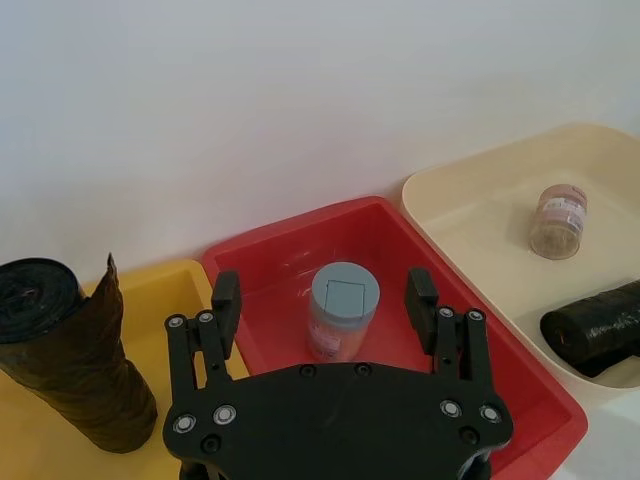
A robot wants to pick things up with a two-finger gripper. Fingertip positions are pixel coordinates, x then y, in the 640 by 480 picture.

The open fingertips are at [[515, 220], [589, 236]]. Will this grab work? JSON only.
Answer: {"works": true}

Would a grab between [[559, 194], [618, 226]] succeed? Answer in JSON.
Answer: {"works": false, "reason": "slips"}

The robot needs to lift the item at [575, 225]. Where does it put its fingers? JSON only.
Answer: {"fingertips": [[521, 212], [585, 234]]}

